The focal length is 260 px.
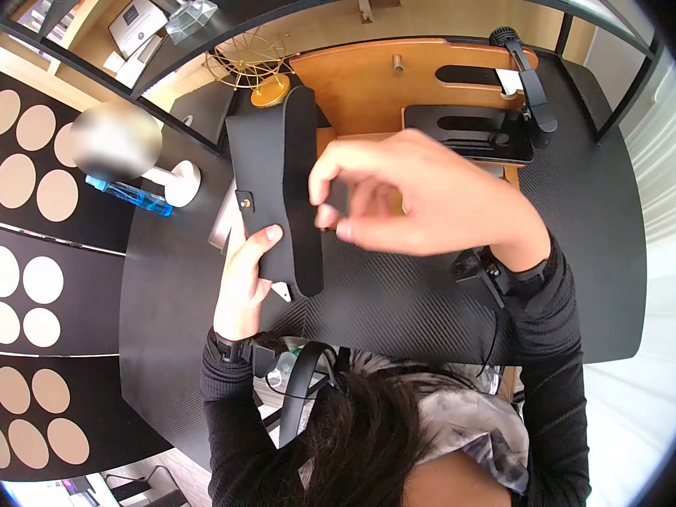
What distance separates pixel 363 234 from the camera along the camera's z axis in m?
0.143

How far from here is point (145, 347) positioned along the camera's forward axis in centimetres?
46.3

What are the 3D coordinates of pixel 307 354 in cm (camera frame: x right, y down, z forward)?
(-6.2, 21.0, 50.9)

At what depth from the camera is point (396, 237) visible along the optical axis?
135mm

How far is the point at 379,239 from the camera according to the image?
140mm

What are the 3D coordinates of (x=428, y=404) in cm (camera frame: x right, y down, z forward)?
(8.7, 14.3, 20.4)

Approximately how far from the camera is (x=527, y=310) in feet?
0.494

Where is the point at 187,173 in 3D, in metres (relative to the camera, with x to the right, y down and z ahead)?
(-0.314, -0.168, 0.460)

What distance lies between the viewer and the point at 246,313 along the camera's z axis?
0.850ft

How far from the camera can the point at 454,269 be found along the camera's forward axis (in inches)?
7.56

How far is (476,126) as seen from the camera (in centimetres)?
30.9

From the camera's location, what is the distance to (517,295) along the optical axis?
168 mm
